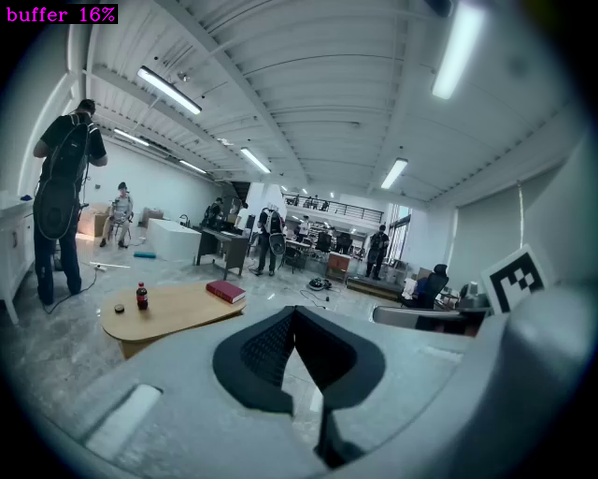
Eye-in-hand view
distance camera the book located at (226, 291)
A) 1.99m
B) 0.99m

B

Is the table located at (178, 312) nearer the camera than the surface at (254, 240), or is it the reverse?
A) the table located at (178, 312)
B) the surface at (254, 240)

A

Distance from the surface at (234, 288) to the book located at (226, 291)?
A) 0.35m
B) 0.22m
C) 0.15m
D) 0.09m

D

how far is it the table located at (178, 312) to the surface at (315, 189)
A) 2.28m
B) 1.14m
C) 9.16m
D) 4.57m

D

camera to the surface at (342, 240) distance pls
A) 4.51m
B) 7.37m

A

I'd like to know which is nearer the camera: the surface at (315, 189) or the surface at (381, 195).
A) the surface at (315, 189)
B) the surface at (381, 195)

B

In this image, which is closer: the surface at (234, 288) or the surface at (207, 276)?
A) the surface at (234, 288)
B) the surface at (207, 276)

A

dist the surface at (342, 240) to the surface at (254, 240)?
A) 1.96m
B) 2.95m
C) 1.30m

B

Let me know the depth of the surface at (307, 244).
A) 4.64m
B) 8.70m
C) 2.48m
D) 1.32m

A

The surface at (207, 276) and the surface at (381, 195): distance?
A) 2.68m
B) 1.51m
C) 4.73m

C

